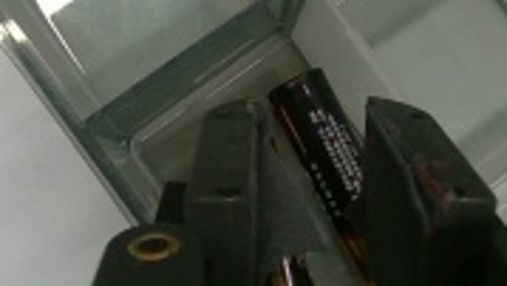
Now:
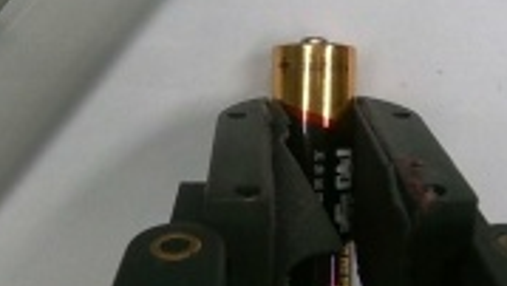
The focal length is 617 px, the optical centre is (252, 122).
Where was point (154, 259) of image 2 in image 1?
on the gripper
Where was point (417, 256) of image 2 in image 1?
on the gripper
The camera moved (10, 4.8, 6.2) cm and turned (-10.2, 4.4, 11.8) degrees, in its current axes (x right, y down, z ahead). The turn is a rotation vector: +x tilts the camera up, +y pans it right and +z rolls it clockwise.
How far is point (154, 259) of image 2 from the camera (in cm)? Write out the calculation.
Match in image 1: it moves with the camera, so can't triangulate
Depth ≈ 6.9 cm
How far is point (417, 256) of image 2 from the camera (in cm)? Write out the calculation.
Match in image 1: it moves with the camera, so can't triangulate
Depth ≈ 7.5 cm
